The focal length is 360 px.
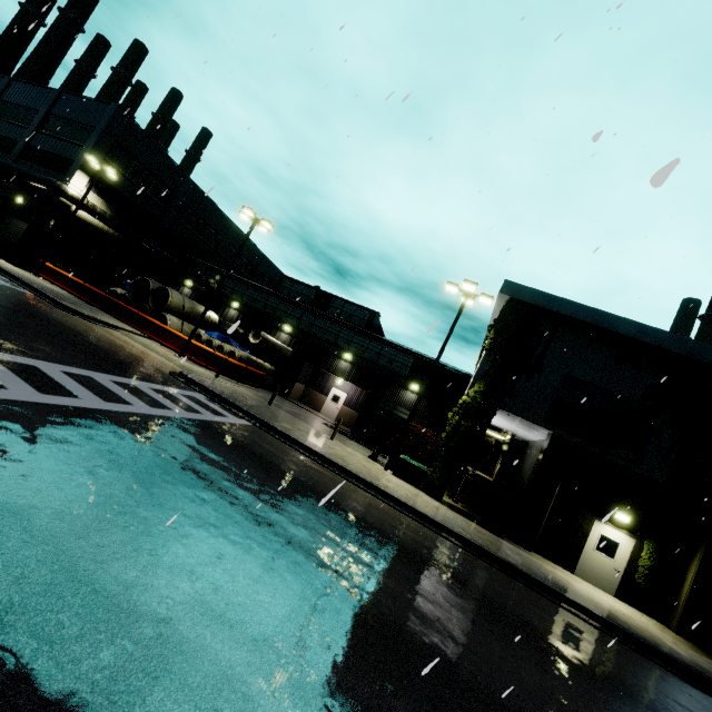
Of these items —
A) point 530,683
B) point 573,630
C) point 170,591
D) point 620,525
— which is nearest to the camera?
point 170,591

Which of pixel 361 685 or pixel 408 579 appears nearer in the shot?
pixel 361 685

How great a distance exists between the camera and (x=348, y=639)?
4.47 meters

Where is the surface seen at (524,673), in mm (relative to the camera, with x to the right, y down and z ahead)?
(2707, 5102, 5719)

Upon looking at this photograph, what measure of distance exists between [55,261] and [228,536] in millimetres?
34629

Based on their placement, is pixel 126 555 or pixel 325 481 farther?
pixel 325 481

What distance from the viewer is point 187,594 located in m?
3.89

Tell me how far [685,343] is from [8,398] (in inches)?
835

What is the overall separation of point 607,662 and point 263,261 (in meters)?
51.6

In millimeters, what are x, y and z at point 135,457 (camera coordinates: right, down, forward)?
(-3988, 1838, 6430)

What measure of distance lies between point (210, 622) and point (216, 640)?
0.22m

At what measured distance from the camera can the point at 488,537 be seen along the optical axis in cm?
1345

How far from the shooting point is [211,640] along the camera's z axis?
11.4 ft

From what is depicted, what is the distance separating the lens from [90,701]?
8.23 ft

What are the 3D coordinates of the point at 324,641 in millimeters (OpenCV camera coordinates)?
(-376, 3382, 4219)

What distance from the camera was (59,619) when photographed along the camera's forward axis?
2.96 metres

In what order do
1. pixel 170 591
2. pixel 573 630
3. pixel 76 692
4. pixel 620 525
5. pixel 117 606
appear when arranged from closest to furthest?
pixel 76 692 < pixel 117 606 < pixel 170 591 < pixel 573 630 < pixel 620 525

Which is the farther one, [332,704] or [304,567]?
[304,567]

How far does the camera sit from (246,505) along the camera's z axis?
6.73 meters

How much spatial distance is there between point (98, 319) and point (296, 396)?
601 inches

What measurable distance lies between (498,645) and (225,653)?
16.9 feet

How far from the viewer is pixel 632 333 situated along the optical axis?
49.3 ft

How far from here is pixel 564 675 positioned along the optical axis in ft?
20.7
